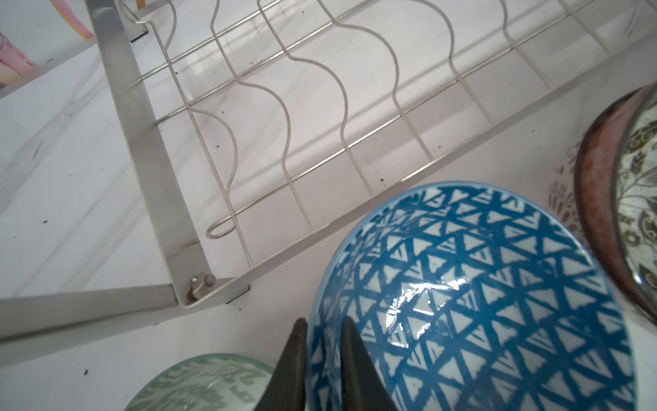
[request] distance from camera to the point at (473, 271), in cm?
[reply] 11.9 centimeters.
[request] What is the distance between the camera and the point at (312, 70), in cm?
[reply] 19.2 centimeters.
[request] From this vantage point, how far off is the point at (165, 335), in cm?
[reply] 16.7 centimeters.
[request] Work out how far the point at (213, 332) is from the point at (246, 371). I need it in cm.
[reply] 4.3 centimeters.
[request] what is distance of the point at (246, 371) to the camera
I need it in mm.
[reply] 135 millimeters.
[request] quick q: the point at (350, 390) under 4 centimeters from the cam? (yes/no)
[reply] No.
